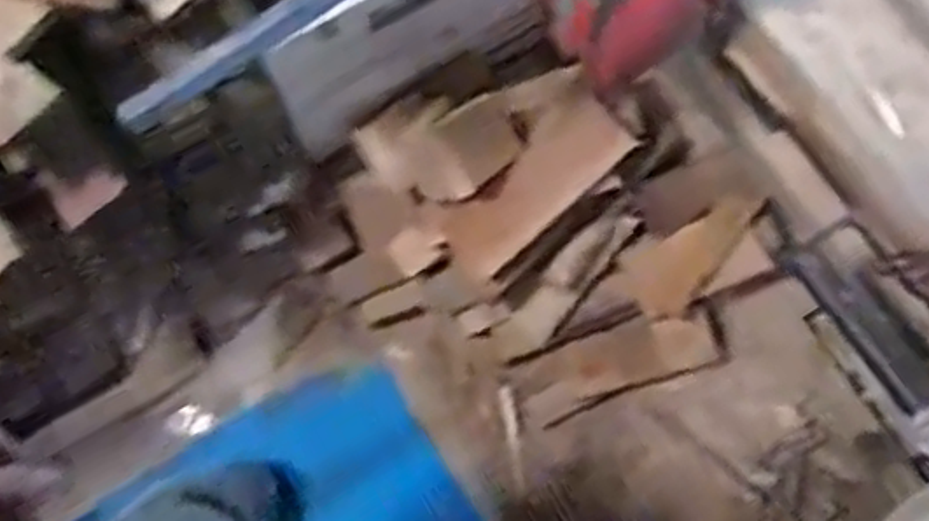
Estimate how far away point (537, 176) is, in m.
1.307
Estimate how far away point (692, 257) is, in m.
1.353
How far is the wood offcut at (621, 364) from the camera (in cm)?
137.0
